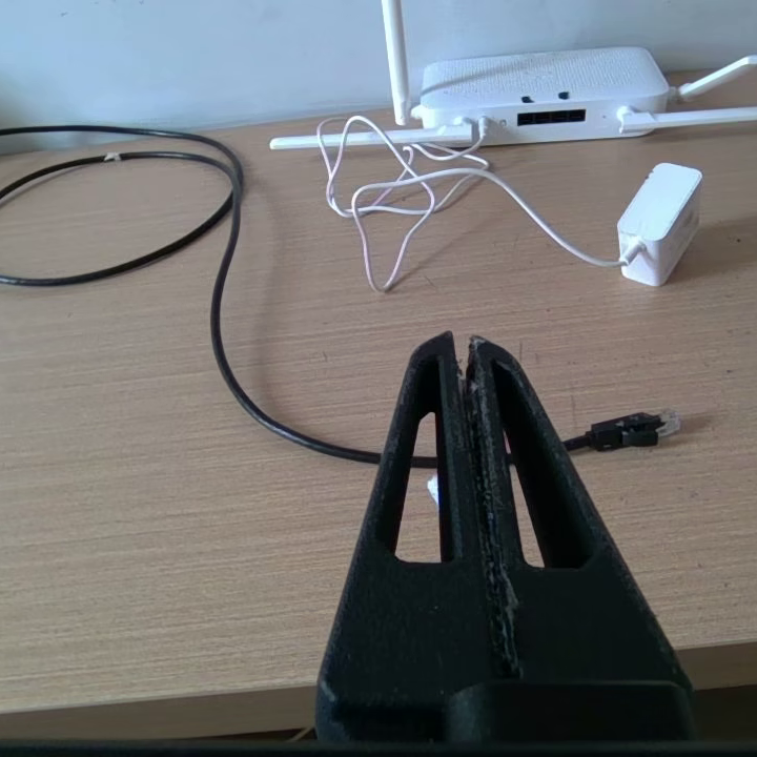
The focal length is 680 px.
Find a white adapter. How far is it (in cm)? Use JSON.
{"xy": [662, 223], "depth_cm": 39.2}
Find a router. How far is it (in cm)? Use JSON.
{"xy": [544, 93], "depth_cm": 56.4}
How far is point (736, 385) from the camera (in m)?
0.352
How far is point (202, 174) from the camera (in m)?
0.605
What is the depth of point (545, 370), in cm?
37.2
